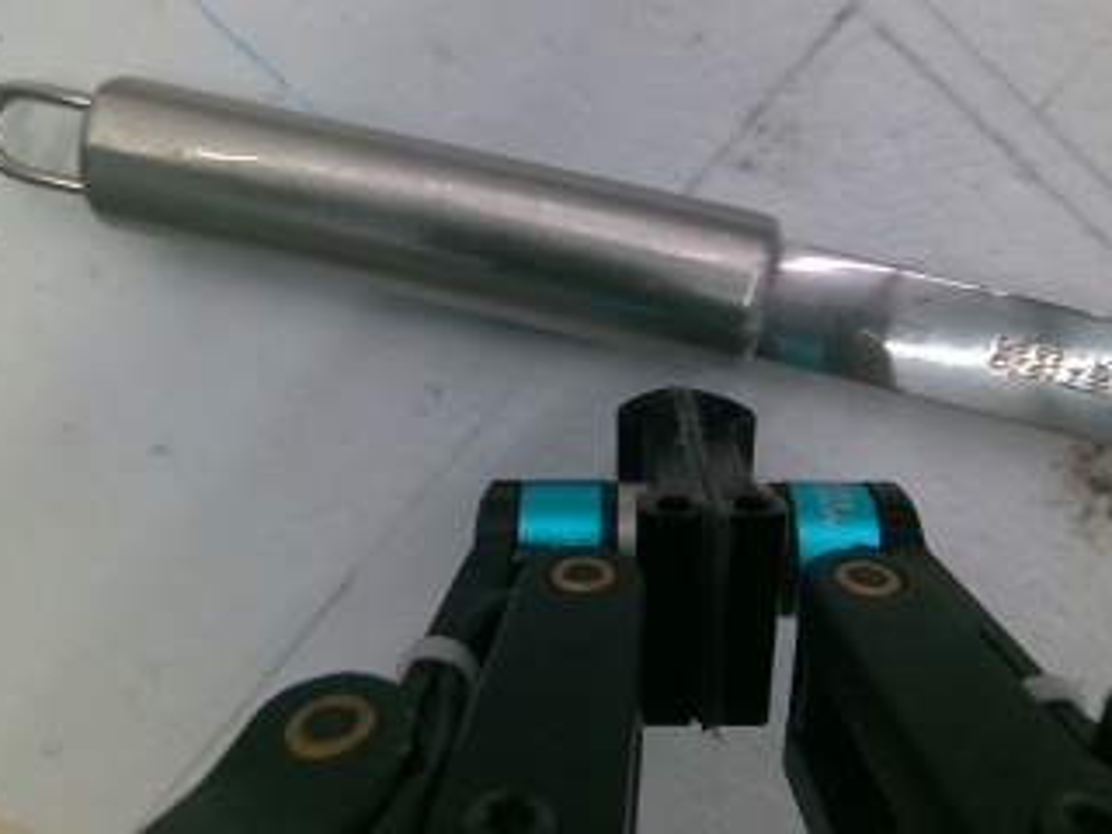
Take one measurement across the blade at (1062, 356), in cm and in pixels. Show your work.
Physical span ≈ 1.7 cm
Opposite edges: (1047, 426), (1073, 311)
Span in pixels = √((1073 − 1047)² + (426 − 311)²) = 118 px
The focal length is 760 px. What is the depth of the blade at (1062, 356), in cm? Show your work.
Depth = focal length × physical span ÷ span in pixels = 760 × 1.7 ÷ 118 = 10.9 cm
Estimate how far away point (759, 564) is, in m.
0.073
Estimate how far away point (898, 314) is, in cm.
10.9
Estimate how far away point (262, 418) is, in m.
0.126
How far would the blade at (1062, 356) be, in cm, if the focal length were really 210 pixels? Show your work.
Depth = focal length × physical span ÷ span in pixels = 210 × 1.7 ÷ 118 = 3.0 cm
